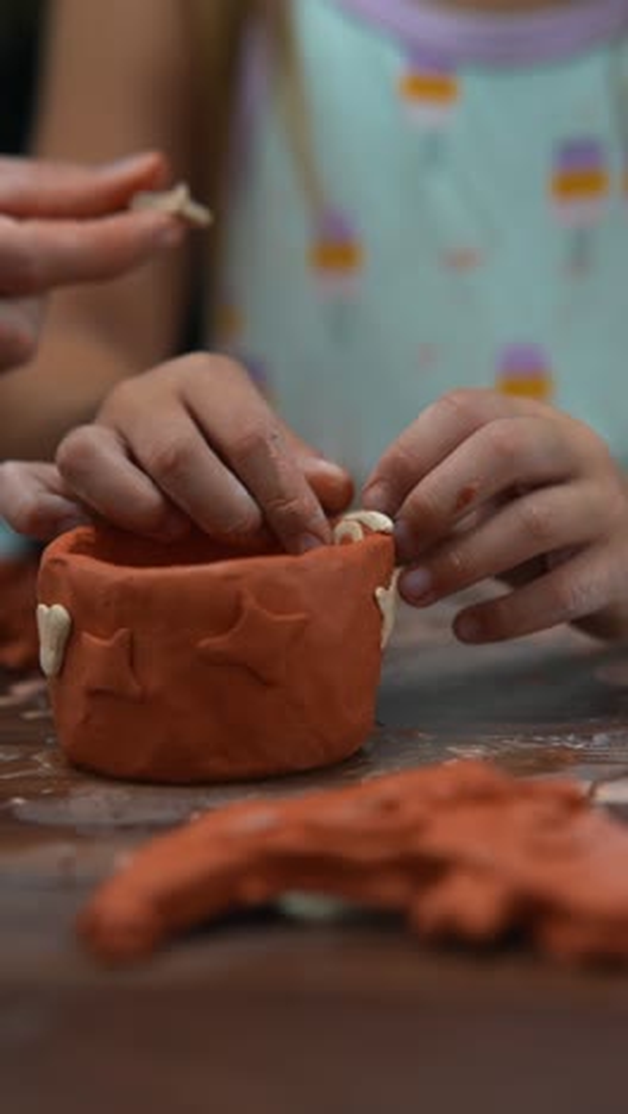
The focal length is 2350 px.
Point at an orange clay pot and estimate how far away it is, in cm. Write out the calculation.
Position in the image: (210, 653)
Endpoints: (44, 653), (377, 653)
Size in pixels = 377 − 44 = 333 px
Physical size ≈ 7.0 cm
Distance from the camera = focal length × physical size / size in pixels = 2350 × 7.0 / 333 = 49.4 cm
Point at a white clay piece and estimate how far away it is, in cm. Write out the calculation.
Position in the image: (174, 205)
Endpoints: (136, 196), (210, 215)
Size in pixels = √((210 − 136)² + (215 − 196)²) = 76 px
Physical size ≈ 2.0 cm
Distance from the camera = focal length × physical size / size in pixels = 2350 × 2.0 / 76 = 61.8 cm
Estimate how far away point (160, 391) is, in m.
0.566
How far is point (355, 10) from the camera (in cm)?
80.6
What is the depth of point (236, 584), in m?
0.489
